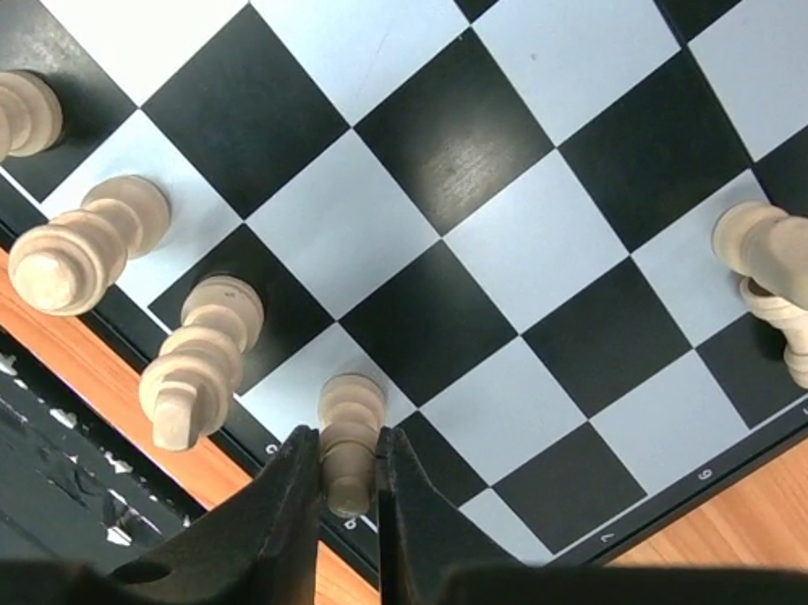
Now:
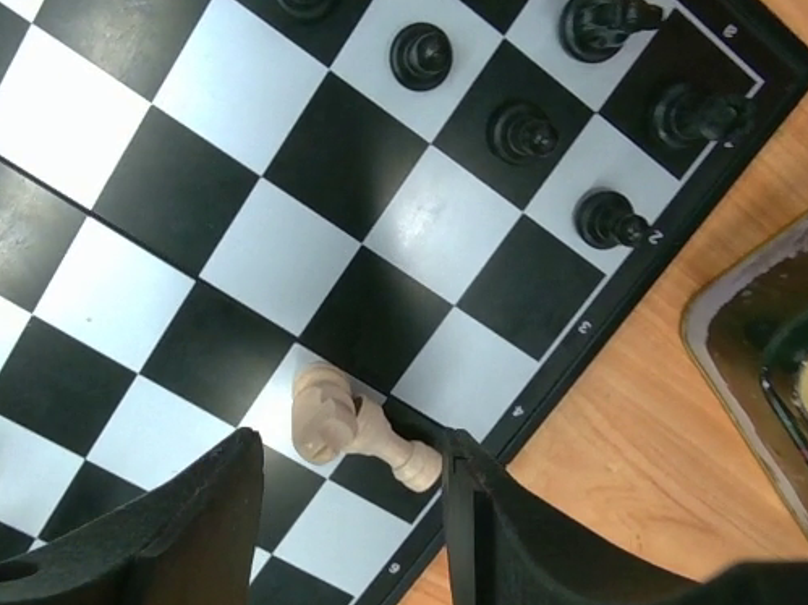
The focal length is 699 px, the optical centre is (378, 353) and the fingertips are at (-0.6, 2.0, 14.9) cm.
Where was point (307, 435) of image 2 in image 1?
out of view
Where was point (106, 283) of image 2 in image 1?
[574, 15]
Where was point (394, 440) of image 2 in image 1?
out of view
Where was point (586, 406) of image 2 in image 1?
out of view
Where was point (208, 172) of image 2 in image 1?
out of view
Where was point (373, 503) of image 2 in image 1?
[722, 390]
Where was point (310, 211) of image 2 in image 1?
out of view
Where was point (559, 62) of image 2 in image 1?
out of view
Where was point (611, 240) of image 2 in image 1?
out of view
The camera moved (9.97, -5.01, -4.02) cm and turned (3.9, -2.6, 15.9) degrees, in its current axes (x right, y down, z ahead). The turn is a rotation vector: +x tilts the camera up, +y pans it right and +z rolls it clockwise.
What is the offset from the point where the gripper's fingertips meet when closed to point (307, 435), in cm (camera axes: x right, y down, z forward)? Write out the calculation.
In image 1: out of view, so can't triangulate
Estimated depth ≈ 16.6 cm
Right of the camera = (x - centre x) * depth / focal length = (307 - 378) * 16.6 / 699 = -1.7 cm
Down from the camera = (y - centre y) * depth / focal length = (435 - 353) * 16.6 / 699 = 1.9 cm
Offset = (right, down, depth) - fingertips = (-1.7, 1.9, 16.6) - (-0.6, 2.0, 14.9) = (-1.1, -0.1, 1.7) cm
Would closing now pinch that exact spot? maybe
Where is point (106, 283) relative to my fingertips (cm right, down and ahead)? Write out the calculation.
In image 1: (574, 15)
Lens distortion: small
Without the rotation = (574, 15) rotated by (-3.9, 2.6, -15.9) degrees = (509, 25)
Parallax in x = 509 - 106 = 403 px
Pixels from centre = 509 - 378 = 131 px
Depth = (focal length * move right - pixels from centre * move ahead) / parallax = (699 * 9.97 - 131 * (-4.02)) / 403 = (6969.03 - (-526.62)) / 403 = 7495.65 / 403 = 18.6 cm
Right of the camera = (x - centre x) * depth / focal length = (106 - 378) * 18.6 / 699 = -7.2 cm
Down from the camera = (y - centre y) * depth / focal length = (283 - 353) * 18.6 / 699 = -1.9 cm
Offset = (right, down, depth) - fingertips = (-7.2, -1.9, 18.6) - (-0.6, 2.0, 14.9) = (-6.6, -3.9, 3.7) cm
Would closing now pinch that exact spot? no
